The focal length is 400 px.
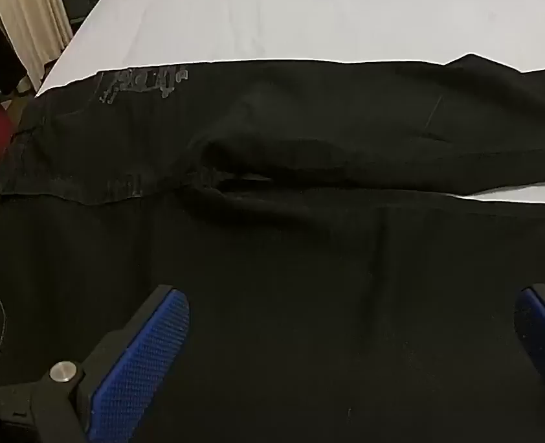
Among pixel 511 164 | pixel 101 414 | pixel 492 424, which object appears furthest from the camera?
pixel 511 164

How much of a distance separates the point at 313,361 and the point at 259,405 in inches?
1.67

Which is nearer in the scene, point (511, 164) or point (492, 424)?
point (492, 424)

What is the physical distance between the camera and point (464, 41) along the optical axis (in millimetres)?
441

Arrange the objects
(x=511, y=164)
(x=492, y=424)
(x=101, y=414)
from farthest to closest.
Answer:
(x=511, y=164) → (x=492, y=424) → (x=101, y=414)

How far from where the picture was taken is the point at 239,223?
0.289 metres

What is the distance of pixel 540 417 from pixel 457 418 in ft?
0.183

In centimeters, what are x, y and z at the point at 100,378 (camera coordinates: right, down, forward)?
(-3.9, 3.4, 7.7)

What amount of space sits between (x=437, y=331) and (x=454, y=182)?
126 mm

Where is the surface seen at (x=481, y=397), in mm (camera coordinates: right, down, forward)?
(118, 111, 199)

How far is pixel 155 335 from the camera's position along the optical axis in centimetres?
10.0

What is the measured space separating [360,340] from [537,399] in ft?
0.397

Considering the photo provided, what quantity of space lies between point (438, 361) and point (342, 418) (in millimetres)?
68

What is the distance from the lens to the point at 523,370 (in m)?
0.201

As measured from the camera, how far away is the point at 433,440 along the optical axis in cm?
19.1

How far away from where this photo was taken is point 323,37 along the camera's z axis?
47.0cm

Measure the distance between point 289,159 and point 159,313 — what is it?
0.218 meters

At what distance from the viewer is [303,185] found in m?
0.304

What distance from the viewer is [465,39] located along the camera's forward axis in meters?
0.445

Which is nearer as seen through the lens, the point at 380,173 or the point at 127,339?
the point at 127,339

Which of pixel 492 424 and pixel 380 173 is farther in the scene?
pixel 380 173

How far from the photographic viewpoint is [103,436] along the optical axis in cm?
6.9

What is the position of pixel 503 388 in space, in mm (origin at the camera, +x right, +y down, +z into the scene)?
(134, 108, 198)
